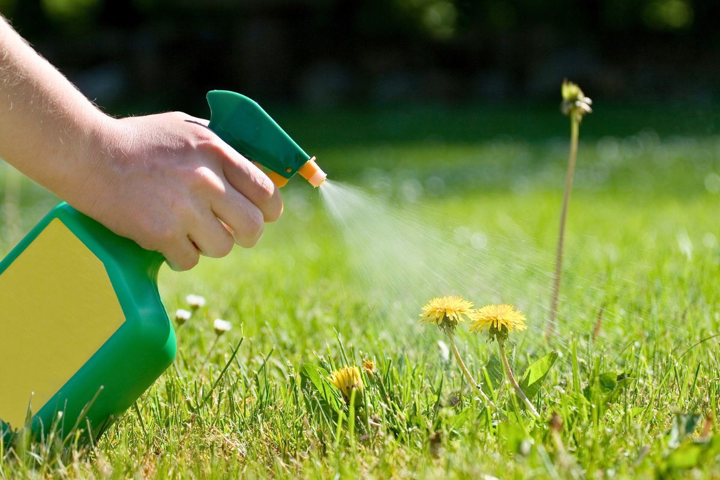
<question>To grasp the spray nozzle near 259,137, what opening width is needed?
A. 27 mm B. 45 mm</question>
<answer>A</answer>
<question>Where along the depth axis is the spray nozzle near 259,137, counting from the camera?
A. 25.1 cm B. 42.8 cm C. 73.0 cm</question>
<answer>C</answer>
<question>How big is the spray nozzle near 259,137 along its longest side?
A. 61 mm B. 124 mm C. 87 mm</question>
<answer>C</answer>
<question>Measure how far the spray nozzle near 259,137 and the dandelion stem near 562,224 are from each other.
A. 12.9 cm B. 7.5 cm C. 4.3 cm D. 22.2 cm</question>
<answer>D</answer>
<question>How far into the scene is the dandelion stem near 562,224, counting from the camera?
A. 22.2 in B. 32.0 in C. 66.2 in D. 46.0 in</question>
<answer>B</answer>
